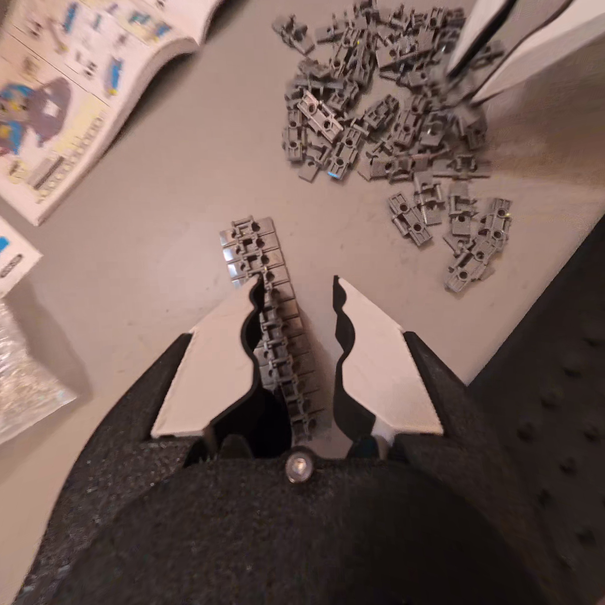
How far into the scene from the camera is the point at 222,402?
68 mm

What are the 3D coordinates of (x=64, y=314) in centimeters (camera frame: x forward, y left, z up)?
(17.8, 16.7, -0.8)

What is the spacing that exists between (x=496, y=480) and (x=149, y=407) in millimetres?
82

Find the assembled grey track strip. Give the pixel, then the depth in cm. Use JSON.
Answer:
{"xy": [252, 248], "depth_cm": 17.6}

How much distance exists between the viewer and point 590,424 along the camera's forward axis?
134mm

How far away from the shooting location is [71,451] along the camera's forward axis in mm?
166

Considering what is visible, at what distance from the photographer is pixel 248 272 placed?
0.565 feet

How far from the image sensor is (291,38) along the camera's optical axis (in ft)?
0.633

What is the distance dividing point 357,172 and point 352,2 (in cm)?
14.4

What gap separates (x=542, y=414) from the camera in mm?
136

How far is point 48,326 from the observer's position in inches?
7.00

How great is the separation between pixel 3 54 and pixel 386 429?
0.367 meters

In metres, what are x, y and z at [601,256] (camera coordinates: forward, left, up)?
(0.151, -0.178, 0.027)

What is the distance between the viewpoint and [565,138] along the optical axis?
0.575 ft

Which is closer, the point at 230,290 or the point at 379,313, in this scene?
the point at 379,313

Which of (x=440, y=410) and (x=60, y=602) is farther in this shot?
(x=440, y=410)

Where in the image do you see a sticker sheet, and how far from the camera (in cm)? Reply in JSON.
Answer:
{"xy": [13, 262], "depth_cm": 18.5}

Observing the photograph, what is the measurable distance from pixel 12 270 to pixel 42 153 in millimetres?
91

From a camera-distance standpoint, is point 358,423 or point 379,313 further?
point 379,313
